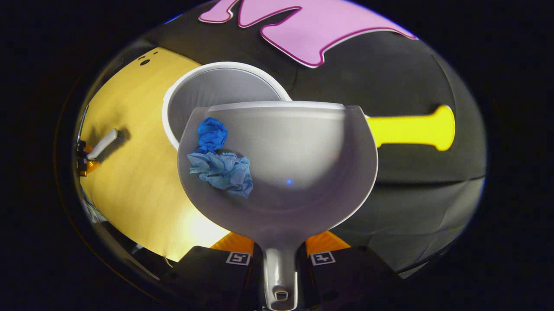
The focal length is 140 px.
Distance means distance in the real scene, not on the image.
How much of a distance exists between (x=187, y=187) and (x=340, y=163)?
167 millimetres

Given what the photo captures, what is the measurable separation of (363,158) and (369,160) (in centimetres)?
1.1

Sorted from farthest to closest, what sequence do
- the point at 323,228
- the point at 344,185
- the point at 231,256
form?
the point at 344,185 → the point at 323,228 → the point at 231,256

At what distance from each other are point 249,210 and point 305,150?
0.323ft

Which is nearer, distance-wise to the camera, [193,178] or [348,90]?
[193,178]

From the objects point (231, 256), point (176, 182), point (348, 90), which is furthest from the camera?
point (176, 182)

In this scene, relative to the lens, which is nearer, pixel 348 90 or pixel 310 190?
pixel 310 190

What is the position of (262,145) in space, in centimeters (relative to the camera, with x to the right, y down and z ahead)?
(-1.8, -1.7, 15.8)

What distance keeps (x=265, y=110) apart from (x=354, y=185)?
137 millimetres

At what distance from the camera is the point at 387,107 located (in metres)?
0.193

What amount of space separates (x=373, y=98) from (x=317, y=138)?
0.177 meters

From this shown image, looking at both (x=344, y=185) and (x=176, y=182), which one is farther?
(x=176, y=182)

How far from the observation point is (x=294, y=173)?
0.507ft

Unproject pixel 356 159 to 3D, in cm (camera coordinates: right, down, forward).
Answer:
(9.0, 0.0, 14.0)

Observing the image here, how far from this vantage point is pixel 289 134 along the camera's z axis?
0.157 metres

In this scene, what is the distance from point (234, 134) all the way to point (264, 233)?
0.126m

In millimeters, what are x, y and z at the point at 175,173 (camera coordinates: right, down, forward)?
(-329, 54, 351)

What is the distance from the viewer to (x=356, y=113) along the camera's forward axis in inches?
5.76

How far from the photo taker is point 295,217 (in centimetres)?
12.9

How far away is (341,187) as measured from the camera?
138 mm

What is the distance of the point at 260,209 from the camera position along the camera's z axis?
0.466 ft

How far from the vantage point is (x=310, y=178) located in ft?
0.499

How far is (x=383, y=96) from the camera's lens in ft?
0.580
